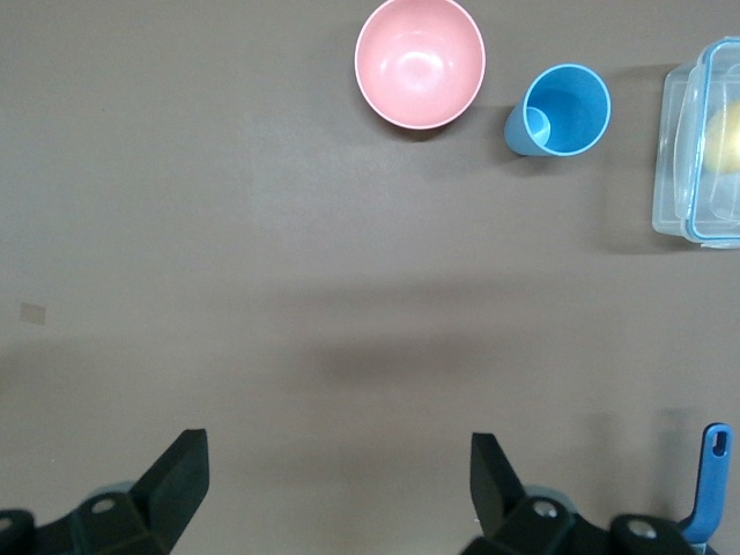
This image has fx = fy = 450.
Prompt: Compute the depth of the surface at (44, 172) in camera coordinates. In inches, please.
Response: It's roughly 20.5in from the lens.

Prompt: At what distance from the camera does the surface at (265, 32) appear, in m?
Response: 0.503m.

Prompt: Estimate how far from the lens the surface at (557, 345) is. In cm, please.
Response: 55.9cm.

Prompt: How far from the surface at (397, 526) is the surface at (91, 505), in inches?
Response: They're about 22.4in apart.

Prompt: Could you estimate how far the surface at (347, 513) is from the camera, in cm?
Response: It's about 58.8cm away.

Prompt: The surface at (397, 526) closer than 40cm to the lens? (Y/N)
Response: N

